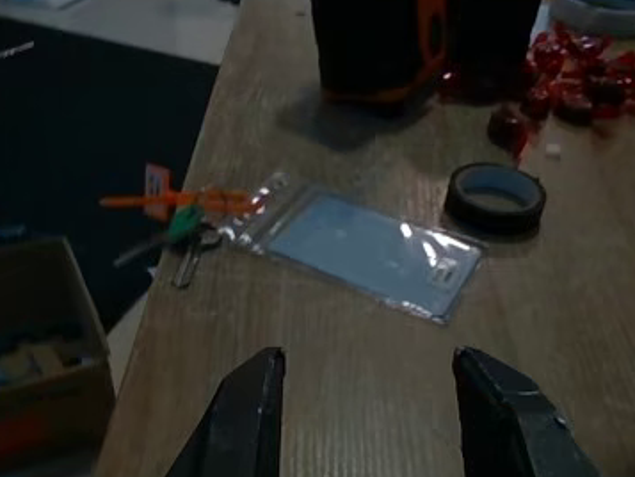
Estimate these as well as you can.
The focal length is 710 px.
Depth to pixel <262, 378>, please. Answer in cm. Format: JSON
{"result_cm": 9.5}
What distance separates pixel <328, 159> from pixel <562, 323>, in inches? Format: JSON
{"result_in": 6.0}
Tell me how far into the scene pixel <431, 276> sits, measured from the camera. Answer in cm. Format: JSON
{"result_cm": 30.9}
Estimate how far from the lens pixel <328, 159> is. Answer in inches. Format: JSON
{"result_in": 15.1}
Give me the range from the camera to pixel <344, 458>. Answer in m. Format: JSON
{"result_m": 0.231}
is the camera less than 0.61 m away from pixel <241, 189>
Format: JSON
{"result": true}
